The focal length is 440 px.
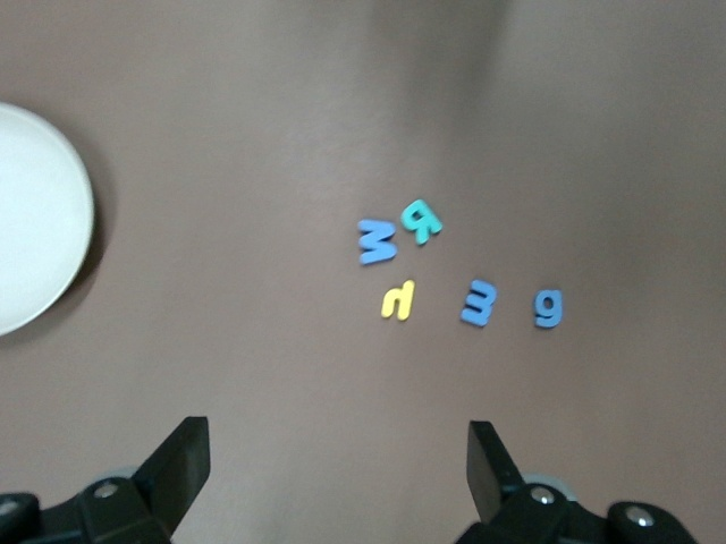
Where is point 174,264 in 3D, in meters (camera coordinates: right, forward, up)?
(-0.170, 0.388, 0.011)

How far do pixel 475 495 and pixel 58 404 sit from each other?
0.39 meters

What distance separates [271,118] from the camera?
1.317 ft

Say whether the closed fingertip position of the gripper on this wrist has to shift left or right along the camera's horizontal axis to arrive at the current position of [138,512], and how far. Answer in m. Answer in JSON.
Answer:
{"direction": "left", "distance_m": 0.039}

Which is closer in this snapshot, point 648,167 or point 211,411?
point 211,411

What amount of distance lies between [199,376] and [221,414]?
3.8cm

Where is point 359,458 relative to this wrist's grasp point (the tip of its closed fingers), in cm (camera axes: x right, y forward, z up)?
(0.4, 21.7, -9.6)

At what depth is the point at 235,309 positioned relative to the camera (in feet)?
1.27

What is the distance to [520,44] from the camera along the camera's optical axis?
1.364ft

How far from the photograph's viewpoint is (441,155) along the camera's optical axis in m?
0.41

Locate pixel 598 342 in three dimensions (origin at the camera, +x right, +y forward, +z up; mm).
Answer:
(211, 397, -60)

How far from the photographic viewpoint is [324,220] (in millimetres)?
396

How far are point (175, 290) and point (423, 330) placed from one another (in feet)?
0.73

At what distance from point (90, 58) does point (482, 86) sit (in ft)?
1.19

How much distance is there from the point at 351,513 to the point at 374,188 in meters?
0.29

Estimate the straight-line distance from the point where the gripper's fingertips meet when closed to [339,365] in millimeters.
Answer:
224

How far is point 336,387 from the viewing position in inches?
15.18

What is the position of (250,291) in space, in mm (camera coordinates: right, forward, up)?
(-103, 389, -13)

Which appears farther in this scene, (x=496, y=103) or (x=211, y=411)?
(x=496, y=103)

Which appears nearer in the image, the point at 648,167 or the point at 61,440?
the point at 61,440

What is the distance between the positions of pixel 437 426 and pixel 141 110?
0.39 m

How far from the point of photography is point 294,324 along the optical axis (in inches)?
15.29

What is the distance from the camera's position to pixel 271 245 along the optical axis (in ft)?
1.29

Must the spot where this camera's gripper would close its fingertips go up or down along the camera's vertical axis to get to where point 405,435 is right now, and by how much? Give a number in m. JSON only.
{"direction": "down", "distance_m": 0.077}

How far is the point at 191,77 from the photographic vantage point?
40.2cm
